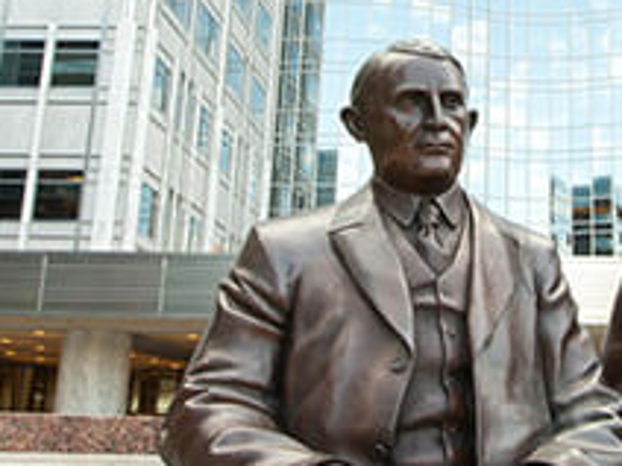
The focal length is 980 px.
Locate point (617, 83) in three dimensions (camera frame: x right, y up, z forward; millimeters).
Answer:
(13351, 6484, 40934)

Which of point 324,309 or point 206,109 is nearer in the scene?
point 324,309

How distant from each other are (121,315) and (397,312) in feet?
70.2

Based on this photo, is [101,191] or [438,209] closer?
[438,209]

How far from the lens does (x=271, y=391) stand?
9.22 feet

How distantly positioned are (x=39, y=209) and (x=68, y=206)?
73 cm

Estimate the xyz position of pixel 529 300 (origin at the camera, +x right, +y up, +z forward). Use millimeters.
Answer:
(645, -201, 2854)

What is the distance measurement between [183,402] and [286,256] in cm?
48

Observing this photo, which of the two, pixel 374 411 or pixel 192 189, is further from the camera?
pixel 192 189

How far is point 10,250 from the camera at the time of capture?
24623mm

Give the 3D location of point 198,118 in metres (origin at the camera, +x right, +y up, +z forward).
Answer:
(-3.40, 3.64, 31.74)

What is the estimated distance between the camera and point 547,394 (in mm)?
2792

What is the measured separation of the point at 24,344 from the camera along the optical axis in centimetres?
2858

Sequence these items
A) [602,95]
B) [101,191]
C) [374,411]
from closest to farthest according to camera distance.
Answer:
[374,411]
[101,191]
[602,95]

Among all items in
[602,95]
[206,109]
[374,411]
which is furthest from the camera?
[602,95]

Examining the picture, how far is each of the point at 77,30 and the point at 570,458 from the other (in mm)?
26797

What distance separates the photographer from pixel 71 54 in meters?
27.6

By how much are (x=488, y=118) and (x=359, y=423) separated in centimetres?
4031

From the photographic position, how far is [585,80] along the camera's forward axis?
4167cm

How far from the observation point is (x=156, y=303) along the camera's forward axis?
23526 mm

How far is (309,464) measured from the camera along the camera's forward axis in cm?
239

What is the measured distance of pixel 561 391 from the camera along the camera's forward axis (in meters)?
2.78

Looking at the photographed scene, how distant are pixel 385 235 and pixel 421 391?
456 mm
